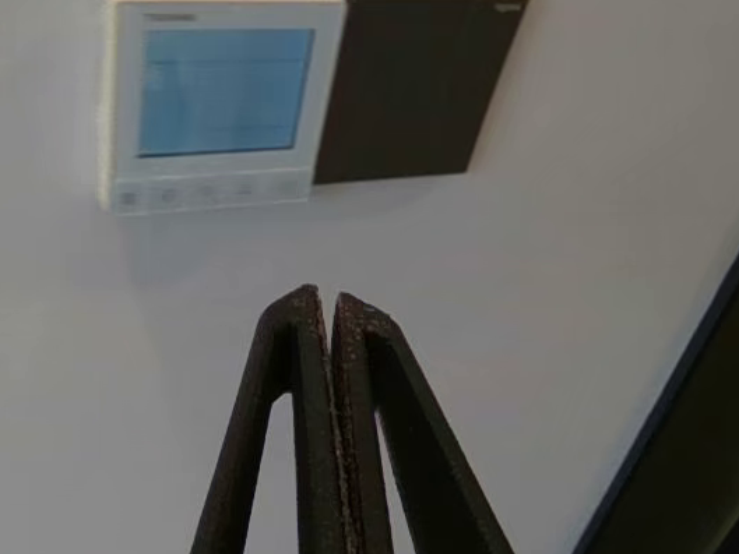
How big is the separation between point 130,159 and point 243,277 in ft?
0.30

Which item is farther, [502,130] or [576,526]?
[576,526]

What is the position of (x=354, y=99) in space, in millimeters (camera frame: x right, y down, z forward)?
(-7, -67, 357)

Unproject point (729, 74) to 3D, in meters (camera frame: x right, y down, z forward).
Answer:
(0.174, -0.098, 0.480)

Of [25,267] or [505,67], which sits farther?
[505,67]

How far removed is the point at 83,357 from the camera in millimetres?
375

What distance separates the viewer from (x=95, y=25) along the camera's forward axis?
303mm

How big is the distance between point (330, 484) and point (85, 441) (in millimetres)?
336

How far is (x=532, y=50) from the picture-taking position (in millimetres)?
406

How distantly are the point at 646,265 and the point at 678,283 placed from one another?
4.0cm

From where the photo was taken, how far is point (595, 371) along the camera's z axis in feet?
1.89

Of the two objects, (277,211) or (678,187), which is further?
(678,187)

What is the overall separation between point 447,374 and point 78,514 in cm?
21.0

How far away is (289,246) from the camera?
39.8 cm

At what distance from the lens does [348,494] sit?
0.10 meters

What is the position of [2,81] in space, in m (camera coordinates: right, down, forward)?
(-0.123, -0.066, 0.296)

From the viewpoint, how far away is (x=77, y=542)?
43.3 centimetres

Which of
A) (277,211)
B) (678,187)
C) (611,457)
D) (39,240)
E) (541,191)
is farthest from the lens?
(611,457)

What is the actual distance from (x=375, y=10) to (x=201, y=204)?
0.10 meters

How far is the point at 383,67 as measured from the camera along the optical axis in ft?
1.17

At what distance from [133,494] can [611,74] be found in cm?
30.1

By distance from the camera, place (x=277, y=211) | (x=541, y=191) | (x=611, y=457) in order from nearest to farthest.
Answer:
(x=277, y=211) < (x=541, y=191) < (x=611, y=457)

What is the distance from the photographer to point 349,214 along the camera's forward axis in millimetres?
406
